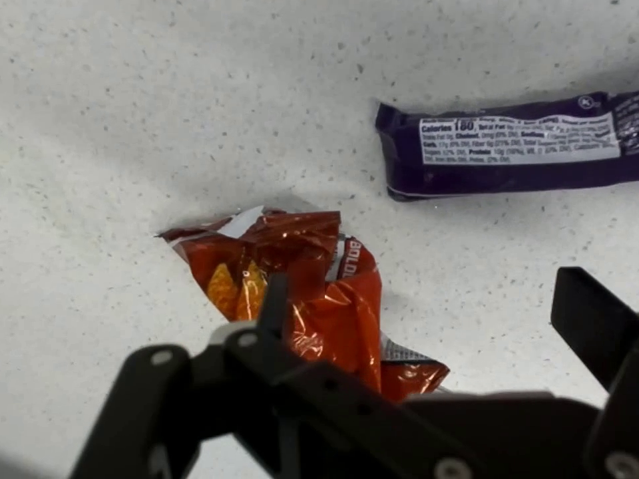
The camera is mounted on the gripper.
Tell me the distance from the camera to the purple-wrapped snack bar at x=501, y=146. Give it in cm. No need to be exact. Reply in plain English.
Maybe 19 centimeters.
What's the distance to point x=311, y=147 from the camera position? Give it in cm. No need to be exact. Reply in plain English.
Around 23 centimeters.
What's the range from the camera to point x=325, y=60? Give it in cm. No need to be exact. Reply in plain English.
Maybe 21 centimeters.
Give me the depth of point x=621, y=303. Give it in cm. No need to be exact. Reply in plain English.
The camera is 13 centimeters from point x=621, y=303.
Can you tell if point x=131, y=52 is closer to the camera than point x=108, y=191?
yes
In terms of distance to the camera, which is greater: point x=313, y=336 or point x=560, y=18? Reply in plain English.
That's point x=313, y=336.
